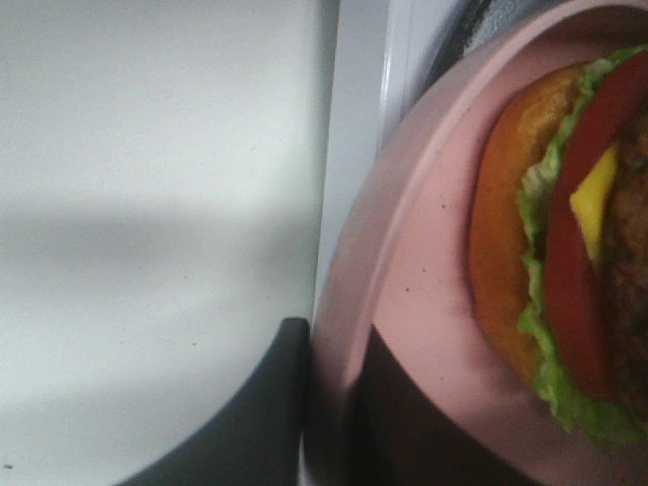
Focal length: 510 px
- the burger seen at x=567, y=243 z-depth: 121 mm.
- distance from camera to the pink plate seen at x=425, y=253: 142 mm.
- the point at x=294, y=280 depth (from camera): 182 mm.
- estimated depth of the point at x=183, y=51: 157 mm.
